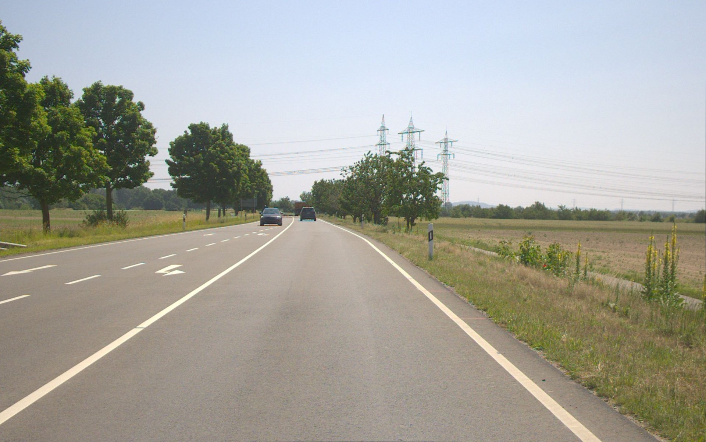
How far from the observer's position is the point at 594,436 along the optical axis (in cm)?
833

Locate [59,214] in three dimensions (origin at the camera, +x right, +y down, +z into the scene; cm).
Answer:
(-1318, -9, 5698)

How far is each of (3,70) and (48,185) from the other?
13.9 metres

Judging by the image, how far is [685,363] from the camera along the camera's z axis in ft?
37.8

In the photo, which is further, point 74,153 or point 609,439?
point 74,153

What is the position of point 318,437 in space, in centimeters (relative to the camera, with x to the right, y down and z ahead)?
(-21, 144, 828)

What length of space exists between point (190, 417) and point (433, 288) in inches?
556

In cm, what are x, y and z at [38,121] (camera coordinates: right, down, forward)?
(-1046, -315, 4224)

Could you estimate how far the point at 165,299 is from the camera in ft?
66.1

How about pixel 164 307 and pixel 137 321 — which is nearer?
pixel 137 321

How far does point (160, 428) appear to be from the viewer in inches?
336

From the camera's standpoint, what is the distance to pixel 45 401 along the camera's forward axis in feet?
31.8

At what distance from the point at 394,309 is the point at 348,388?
7998mm

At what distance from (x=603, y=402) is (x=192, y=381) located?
361 cm

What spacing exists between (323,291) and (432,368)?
34.7 ft

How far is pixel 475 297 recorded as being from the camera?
67.6 ft

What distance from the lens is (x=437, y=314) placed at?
1753 centimetres

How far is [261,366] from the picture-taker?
11.9 meters

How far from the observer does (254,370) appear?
11519mm

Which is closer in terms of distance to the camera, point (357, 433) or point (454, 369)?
point (357, 433)

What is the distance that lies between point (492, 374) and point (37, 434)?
4449mm

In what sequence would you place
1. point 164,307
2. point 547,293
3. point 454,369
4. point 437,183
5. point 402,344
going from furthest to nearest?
point 437,183
point 547,293
point 164,307
point 402,344
point 454,369

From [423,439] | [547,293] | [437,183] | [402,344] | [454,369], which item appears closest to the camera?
[423,439]
